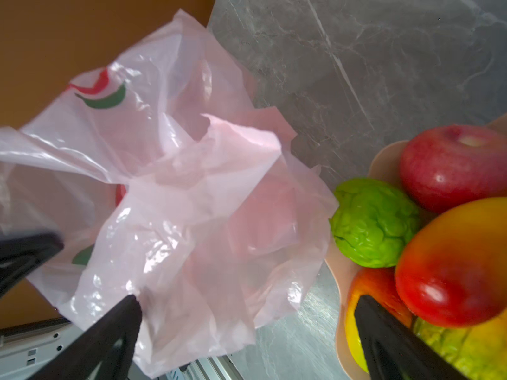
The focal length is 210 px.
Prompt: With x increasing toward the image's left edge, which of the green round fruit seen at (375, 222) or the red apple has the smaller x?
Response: the red apple

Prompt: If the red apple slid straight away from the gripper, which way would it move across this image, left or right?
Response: right

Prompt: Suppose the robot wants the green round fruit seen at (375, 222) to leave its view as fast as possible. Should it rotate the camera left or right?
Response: left

